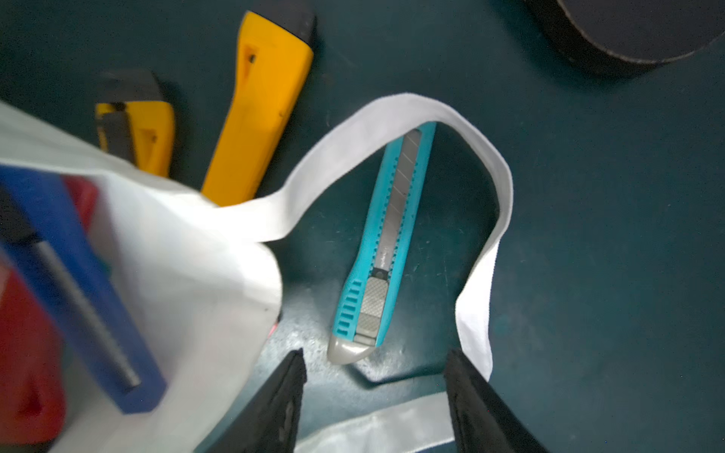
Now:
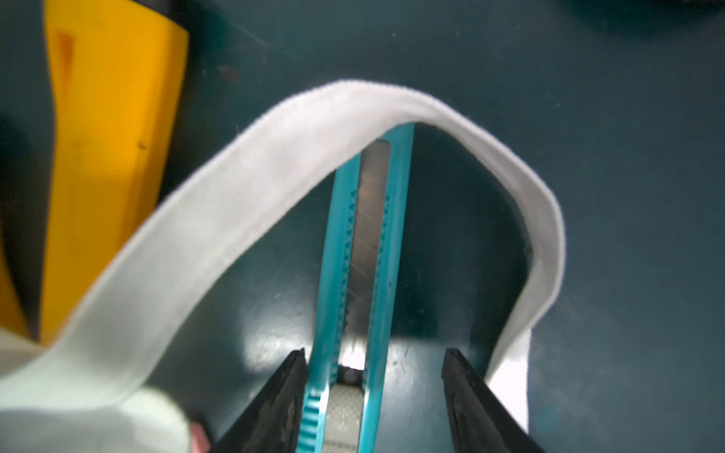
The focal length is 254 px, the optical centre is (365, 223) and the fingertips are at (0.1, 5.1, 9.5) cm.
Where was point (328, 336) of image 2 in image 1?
[370, 245]
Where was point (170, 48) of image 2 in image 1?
[305, 61]
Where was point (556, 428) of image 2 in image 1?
[508, 331]
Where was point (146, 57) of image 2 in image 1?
[293, 66]
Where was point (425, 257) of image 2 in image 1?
[433, 206]
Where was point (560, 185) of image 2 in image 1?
[515, 170]
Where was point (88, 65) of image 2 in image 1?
[260, 66]
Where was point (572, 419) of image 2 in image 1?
[517, 326]
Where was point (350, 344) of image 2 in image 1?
[382, 254]
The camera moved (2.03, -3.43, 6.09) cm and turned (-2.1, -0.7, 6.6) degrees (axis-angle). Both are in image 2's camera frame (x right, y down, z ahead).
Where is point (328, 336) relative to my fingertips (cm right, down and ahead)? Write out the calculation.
Same point in image 1: (370, 245)
Lens distortion: small
With the camera's turn undone = (370, 245) rotated by (2.1, 0.7, -6.6) degrees = (375, 235)
Shift in y = 235 - 336 = -101 px
Pixels from centre = 235 - 223 = 12 px
Depth = (focal length * move down - pixels from centre * move ahead) / shift = (254 * (-3.43) - 12 * 6.09) / (-101) = (-871.22 - 73.08) / (-101) = -944.3 / (-101) = 9.3 cm
Right of the camera: about -1.3 cm
Down from the camera: about 3.9 cm
Offset = (right, down, depth) - fingertips = (-1.3, 3.9, 9.3) - (0.1, 5.1, 9.5) = (-1.4, -1.2, -0.2) cm
Between the fingers? maybe
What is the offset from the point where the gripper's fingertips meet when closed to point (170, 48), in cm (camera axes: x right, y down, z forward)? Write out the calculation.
Same point in image 1: (305, 61)
Lens distortion: small
With the camera's turn undone = (305, 61) rotated by (2.1, 0.7, -6.6) degrees = (288, 56)
Shift in x = 288 - 170 = 118 px
Pixels from centre = 288 - 365 = -77 px
Depth = (focal length * move right - pixels from centre * move ahead) / shift = (254 * 2.03 - (-77) * 6.09) / 118 = (515.62 - (-468.93)) / 118 = 984.55 / 118 = 8.3 cm
Right of the camera: about -6.4 cm
Down from the camera: about -5.4 cm
Offset = (right, down, depth) - fingertips = (-6.4, -5.4, 8.3) - (0.1, 5.1, 9.5) = (-6.5, -10.5, -1.2) cm
Between the fingers? no
